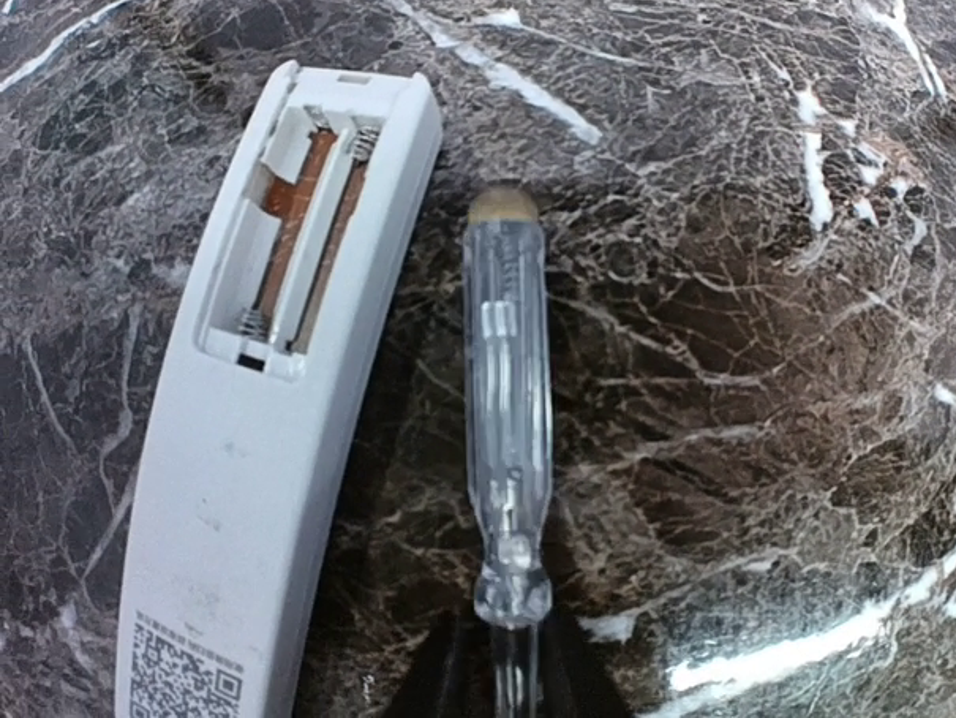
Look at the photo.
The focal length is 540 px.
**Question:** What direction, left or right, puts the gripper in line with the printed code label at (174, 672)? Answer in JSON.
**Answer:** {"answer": "left"}

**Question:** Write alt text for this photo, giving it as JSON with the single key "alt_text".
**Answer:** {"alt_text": "A white device with an open, empty battery compartment lies beside a transparent-handled tool on a dark, white-veined marbled surface."}

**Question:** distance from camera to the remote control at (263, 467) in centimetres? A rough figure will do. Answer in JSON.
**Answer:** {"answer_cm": 8}

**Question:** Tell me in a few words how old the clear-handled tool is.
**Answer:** Can't tell from the photo.

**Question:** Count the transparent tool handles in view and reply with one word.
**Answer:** One

